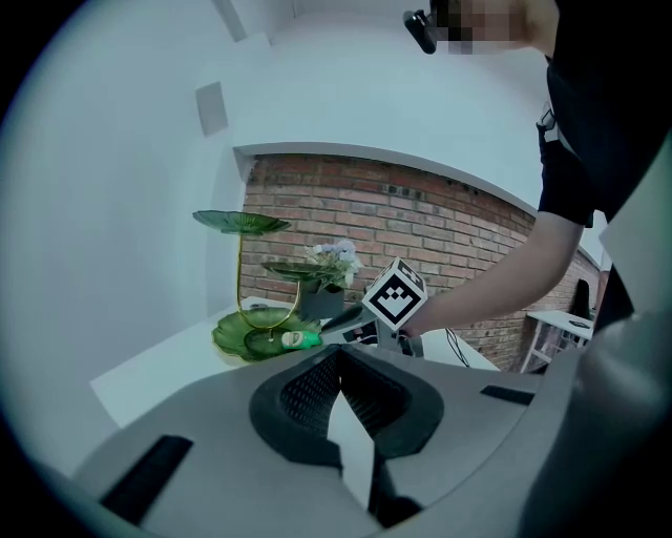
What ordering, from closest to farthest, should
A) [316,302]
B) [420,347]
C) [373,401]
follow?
[373,401]
[420,347]
[316,302]

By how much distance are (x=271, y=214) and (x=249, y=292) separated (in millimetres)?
404

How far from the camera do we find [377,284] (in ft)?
0.681

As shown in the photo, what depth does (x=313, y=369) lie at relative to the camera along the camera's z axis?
0.076 meters

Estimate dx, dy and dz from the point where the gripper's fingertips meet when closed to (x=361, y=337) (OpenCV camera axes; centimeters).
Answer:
(3.1, 6.0, 13.2)

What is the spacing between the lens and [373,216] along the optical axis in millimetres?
702

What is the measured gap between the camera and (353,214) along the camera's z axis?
703 mm

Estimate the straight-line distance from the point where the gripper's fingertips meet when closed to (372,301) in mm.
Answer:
106

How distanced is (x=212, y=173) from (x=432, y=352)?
0.981 m

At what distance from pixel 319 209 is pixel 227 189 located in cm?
43.3

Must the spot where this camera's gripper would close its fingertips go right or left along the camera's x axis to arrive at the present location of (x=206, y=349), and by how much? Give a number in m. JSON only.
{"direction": "left", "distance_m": 0.290}

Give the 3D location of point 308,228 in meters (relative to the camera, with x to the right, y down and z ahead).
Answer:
(-0.134, -0.182, 0.711)

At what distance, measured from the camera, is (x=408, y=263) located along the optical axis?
2.354ft

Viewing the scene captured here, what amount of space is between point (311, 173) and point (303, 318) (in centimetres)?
64.8

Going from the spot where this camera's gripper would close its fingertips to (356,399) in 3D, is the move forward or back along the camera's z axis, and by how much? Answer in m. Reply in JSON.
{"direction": "back", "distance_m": 0.025}

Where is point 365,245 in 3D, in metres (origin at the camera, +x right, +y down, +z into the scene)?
(0.131, -0.104, 0.714)

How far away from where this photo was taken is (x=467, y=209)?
68.6cm

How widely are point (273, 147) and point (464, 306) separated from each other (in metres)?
0.844

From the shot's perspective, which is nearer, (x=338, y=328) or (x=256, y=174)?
(x=338, y=328)

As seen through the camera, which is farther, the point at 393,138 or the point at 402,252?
the point at 402,252

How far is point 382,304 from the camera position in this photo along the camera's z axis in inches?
8.08

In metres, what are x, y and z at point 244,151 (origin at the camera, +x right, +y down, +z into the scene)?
(-0.438, -0.546, 0.583)

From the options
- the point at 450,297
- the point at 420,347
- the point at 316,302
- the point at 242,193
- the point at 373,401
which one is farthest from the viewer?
the point at 242,193

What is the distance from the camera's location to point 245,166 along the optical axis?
0.653 metres

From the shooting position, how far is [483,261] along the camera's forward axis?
2.326ft

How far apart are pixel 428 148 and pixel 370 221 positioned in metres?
0.415

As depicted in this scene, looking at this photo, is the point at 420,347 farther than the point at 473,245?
No
